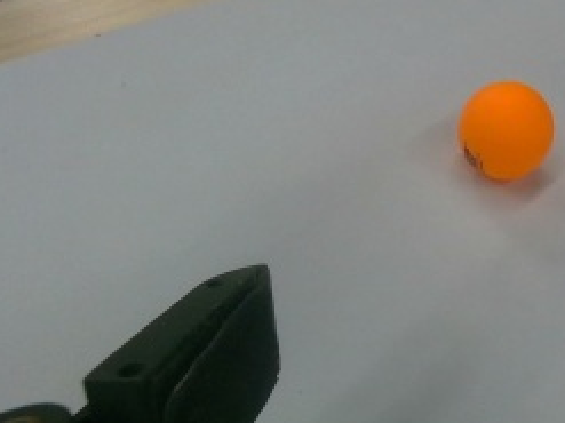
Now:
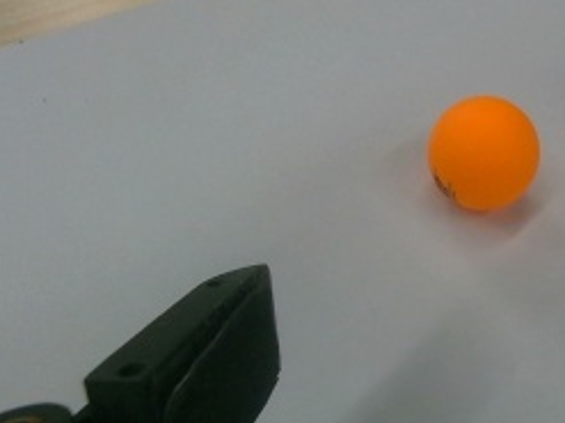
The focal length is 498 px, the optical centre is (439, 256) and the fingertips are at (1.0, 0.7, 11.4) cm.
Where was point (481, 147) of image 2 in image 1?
[506, 122]
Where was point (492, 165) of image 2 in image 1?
[515, 138]
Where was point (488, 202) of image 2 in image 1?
[510, 171]
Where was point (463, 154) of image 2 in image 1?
[489, 129]
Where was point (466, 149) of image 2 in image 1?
[493, 124]
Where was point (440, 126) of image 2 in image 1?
[470, 106]
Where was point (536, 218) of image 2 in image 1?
[550, 187]
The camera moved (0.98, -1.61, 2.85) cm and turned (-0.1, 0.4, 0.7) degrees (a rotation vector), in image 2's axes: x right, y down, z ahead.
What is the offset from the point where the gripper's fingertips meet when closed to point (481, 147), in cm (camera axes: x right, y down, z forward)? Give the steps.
In image 1: (506, 122)
Lens distortion: small
With the camera's turn undone = (506, 122) rotated by (0.1, -0.4, -0.7) degrees = (501, 120)
Parallax in y = 120 - 147 = -27 px
Pixels from centre = 120 - 256 = -136 px
Depth = (focal length * move down - pixels from centre * move ahead) / parallax = (498 * (-1.61) - (-136) * 2.85) / (-27) = (-801.78 - (-387.6)) / (-27) = -414.18 / (-27) = 15.3 cm
Right of the camera = (x - centre x) * depth / focal length = (481 - 439) * 15.3 / 498 = 1.3 cm
Down from the camera = (y - centre y) * depth / focal length = (147 - 256) * 15.3 / 498 = -3.3 cm
From the fingertips = (right, down, depth) - fingertips = (1.3, -3.3, 15.3) - (1.0, 0.7, 11.4) = (0.3, -4.0, 3.9) cm
Between the fingers? no
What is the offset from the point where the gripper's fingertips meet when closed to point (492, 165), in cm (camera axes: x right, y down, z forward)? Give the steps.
In image 1: (515, 138)
Lens distortion: small
With the camera's turn undone = (515, 138) rotated by (0.1, -0.4, -0.7) degrees = (510, 136)
Parallax in y = 136 - 165 = -29 px
Pixels from centre = 136 - 256 = -120 px
Depth = (focal length * move down - pixels from centre * move ahead) / parallax = (498 * (-1.61) - (-120) * 2.85) / (-29) = (-801.78 - (-342)) / (-29) = -459.78 / (-29) = 15.9 cm
Right of the camera = (x - centre x) * depth / focal length = (492 - 439) * 15.9 / 498 = 1.7 cm
Down from the camera = (y - centre y) * depth / focal length = (165 - 256) * 15.9 / 498 = -2.9 cm
From the fingertips = (right, down, depth) - fingertips = (1.7, -2.9, 15.9) - (1.0, 0.7, 11.4) = (0.7, -3.6, 4.5) cm
Between the fingers? no
